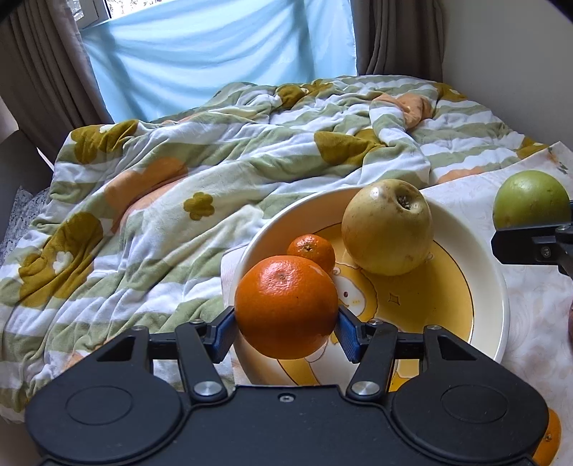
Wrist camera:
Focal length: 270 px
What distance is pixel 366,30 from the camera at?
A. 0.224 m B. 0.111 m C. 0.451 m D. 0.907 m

D

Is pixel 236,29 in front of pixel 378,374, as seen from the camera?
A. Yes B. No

B

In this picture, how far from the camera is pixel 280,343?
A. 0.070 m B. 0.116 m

B

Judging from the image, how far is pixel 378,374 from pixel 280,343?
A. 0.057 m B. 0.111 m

A

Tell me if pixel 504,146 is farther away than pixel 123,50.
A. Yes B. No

B

